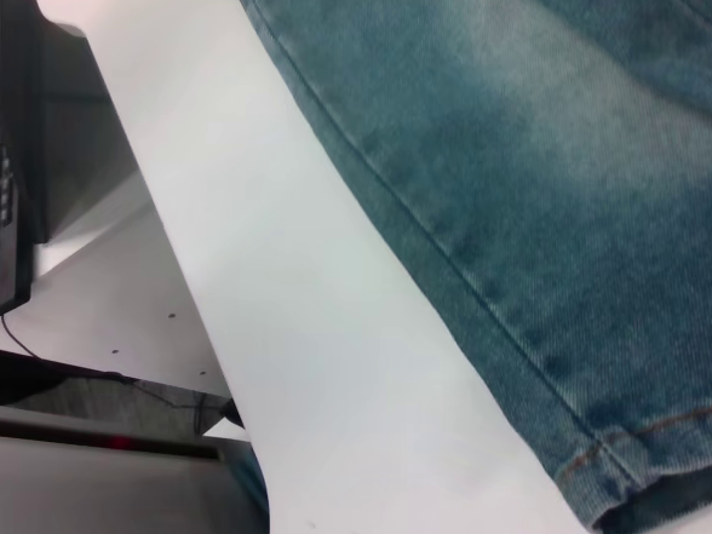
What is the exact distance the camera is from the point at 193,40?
0.396m

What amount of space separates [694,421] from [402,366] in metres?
0.102

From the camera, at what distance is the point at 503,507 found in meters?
0.241

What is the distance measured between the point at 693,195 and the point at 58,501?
48.7 centimetres

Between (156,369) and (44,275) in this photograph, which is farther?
(156,369)

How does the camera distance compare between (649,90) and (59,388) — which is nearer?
(649,90)

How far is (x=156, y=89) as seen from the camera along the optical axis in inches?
15.79

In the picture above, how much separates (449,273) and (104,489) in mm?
431

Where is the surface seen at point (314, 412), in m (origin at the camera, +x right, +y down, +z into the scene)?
(-0.016, 0.057, 0.290)

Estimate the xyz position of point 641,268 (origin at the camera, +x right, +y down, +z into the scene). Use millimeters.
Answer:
(92, 0, 236)

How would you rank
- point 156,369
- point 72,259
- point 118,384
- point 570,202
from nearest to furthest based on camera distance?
point 570,202 < point 72,259 < point 156,369 < point 118,384

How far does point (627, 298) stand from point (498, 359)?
4.7cm

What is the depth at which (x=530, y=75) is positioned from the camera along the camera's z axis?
0.277 m

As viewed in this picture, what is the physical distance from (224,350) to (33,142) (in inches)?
19.22

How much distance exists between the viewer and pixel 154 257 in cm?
78.5

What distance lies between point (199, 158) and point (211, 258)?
5.7 cm

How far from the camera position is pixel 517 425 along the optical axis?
241 millimetres

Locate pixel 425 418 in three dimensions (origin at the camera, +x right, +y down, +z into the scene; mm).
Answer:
(25, 54, 264)

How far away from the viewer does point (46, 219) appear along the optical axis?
745 millimetres

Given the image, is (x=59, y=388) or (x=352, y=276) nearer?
(x=352, y=276)

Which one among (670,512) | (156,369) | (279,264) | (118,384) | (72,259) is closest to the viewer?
(670,512)

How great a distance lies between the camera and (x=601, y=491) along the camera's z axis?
0.714 feet

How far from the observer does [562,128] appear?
0.264m
